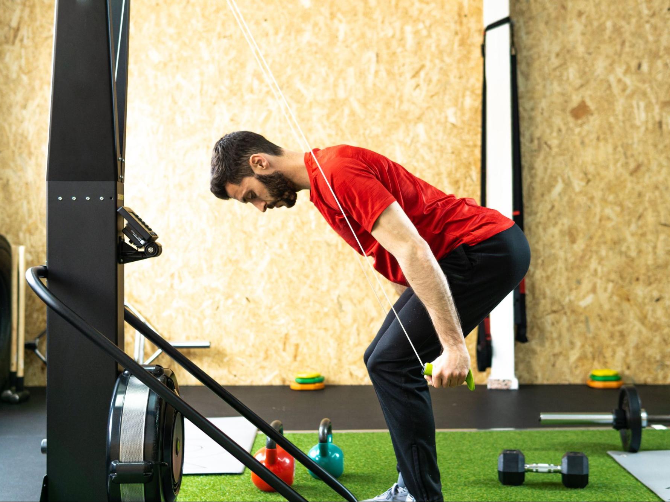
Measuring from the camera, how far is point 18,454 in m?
2.73

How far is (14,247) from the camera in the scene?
415cm

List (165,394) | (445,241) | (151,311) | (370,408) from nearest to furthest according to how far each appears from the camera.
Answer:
(165,394) → (445,241) → (370,408) → (151,311)

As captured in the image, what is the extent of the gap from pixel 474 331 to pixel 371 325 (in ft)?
2.16

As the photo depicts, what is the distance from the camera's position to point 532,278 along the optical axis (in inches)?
164

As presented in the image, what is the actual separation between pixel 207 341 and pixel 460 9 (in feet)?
8.65

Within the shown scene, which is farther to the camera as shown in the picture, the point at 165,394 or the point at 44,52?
the point at 44,52

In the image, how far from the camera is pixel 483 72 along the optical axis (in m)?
4.09

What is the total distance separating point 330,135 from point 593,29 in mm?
1792

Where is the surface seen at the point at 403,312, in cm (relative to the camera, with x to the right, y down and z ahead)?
(19, 17, 185)

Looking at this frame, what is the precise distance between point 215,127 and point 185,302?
1127mm

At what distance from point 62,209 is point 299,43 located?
9.57 ft

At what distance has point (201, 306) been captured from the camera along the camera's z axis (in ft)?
13.8

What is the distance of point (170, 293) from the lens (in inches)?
166

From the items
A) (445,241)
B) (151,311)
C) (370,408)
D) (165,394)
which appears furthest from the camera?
(151,311)

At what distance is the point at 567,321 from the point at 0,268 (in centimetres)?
343

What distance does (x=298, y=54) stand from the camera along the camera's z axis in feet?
13.7

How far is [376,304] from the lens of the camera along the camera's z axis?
13.8 ft

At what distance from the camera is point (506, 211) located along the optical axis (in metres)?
3.96

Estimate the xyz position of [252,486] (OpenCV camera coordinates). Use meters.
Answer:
(-0.29, 0.83, 2.30)

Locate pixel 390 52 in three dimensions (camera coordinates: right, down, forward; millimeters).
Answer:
(349, -1262, 4157)

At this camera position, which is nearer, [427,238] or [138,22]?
[427,238]
